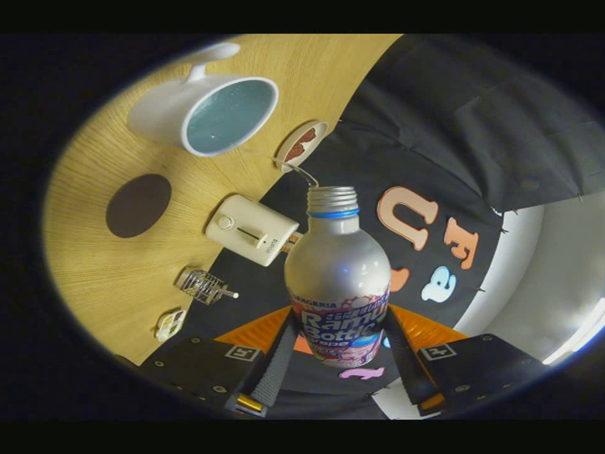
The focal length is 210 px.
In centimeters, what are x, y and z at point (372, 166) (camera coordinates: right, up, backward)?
(27.4, 28.8, -77.2)

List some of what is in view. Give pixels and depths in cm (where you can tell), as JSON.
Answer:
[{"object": "toaster", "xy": [251, 229], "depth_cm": 41.2}, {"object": "tilted silver bottle", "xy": [338, 270], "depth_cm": 10.0}, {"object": "wooden table", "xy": [116, 277]}, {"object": "dark coaster", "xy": [138, 206]}, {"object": "white cup", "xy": [204, 113]}]

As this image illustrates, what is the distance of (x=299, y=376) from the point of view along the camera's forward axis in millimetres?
656

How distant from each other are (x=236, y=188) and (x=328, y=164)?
457mm

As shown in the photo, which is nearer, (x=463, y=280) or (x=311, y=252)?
(x=311, y=252)

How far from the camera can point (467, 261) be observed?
2.456ft

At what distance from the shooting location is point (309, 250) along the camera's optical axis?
110 millimetres

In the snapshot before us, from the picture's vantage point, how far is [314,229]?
0.112 m

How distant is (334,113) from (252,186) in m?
0.417

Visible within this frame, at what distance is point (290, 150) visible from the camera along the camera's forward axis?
497 millimetres

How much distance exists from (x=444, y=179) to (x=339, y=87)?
65.3 cm

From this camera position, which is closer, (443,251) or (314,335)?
(314,335)

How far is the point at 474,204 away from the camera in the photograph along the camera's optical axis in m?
0.760

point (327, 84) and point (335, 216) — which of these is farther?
point (327, 84)

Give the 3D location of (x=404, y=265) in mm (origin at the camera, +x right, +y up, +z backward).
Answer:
(404, -177, -736)

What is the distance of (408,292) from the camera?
72.2 cm

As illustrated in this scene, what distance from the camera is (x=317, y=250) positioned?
10.7 cm

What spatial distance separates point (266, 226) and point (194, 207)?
0.154m
